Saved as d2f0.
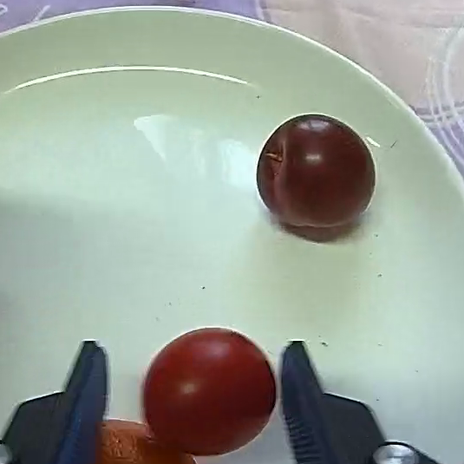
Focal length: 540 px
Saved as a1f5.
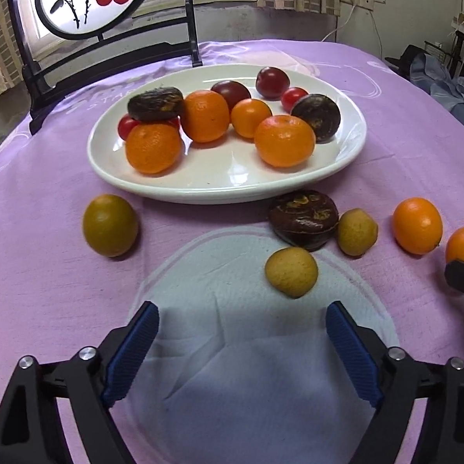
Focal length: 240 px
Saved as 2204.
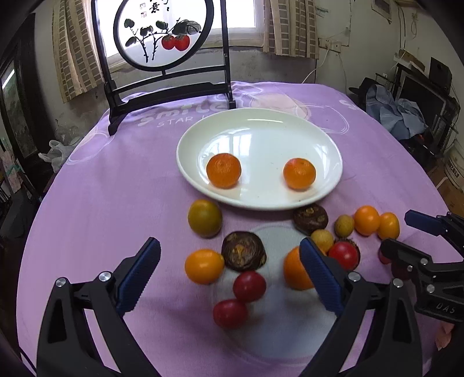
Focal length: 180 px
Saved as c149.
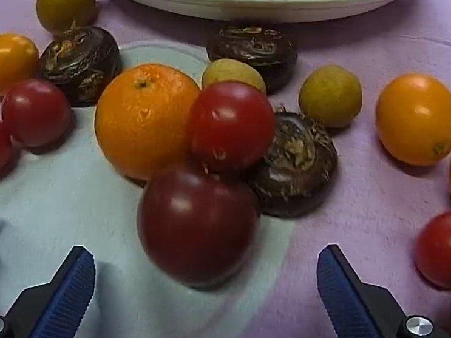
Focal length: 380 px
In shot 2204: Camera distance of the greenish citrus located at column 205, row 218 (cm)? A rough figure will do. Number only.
18

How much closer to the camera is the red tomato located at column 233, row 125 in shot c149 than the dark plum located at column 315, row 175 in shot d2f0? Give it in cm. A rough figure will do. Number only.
6

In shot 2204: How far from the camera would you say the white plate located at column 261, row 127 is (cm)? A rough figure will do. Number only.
33

